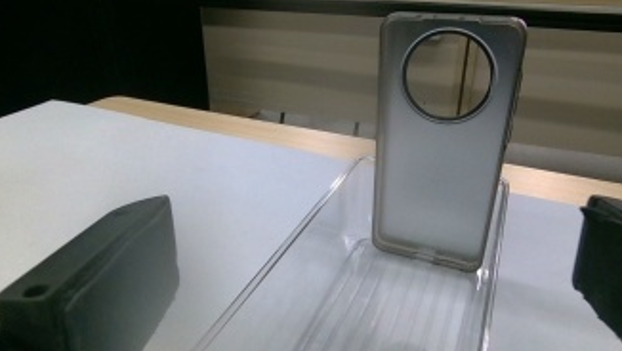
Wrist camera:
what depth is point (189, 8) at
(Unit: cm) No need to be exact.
132 cm

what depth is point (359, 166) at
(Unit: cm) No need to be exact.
28 cm

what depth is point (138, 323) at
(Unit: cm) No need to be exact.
8 cm

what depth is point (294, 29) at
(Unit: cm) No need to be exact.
157 cm

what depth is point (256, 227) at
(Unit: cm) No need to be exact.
34 cm

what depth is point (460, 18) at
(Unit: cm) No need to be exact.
22 cm

